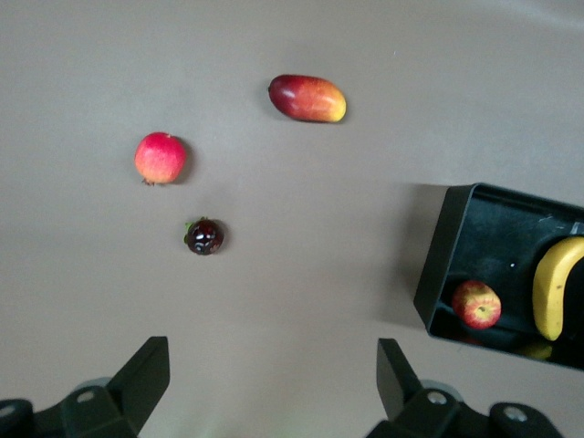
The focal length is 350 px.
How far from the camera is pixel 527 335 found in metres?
0.627

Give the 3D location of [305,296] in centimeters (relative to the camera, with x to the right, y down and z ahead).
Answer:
(1.8, 13.0, 63.1)

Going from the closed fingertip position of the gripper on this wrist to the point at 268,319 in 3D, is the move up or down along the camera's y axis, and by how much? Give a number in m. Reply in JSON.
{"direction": "down", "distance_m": 0.113}

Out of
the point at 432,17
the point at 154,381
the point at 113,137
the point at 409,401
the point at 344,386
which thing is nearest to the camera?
the point at 409,401

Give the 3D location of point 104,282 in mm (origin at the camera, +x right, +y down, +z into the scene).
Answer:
(-343, 107, 633)

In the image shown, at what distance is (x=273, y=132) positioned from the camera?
0.587 meters

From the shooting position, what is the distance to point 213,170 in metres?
0.598

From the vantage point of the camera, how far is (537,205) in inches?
22.75

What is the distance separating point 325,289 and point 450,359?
0.882 ft

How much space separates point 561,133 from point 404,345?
448 millimetres

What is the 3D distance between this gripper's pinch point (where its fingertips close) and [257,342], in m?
0.511

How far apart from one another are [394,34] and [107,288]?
65.5 centimetres

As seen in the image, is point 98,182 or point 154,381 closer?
point 154,381

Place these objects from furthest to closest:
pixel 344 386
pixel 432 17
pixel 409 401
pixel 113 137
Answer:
pixel 344 386, pixel 113 137, pixel 432 17, pixel 409 401

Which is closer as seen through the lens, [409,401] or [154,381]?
[409,401]

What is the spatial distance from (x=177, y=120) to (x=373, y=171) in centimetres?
33.8

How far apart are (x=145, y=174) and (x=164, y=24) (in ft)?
0.807

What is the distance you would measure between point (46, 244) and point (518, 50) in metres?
0.861

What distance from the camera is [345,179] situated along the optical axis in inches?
23.52

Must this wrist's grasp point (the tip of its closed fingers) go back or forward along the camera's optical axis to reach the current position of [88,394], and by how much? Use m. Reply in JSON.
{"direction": "back", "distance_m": 0.060}

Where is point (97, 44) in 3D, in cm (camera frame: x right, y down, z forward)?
(-32.1, -29.0, 56.8)

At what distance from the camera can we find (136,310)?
2.104ft

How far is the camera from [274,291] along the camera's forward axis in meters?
0.631

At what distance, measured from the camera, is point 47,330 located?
64.9cm

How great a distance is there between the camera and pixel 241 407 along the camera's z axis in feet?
2.194

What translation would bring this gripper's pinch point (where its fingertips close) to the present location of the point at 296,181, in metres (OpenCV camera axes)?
(0.012, -0.133, 0.435)

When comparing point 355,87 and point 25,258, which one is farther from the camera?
point 25,258
